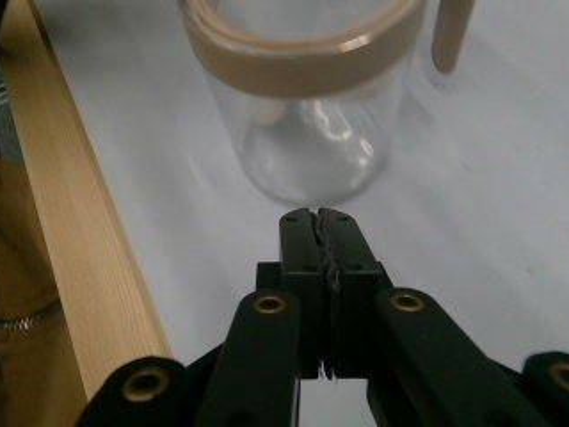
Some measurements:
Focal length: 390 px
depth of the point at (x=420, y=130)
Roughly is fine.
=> 20 cm
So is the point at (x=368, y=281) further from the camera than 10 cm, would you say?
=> no
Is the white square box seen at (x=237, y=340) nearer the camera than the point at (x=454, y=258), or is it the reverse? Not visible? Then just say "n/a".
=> n/a
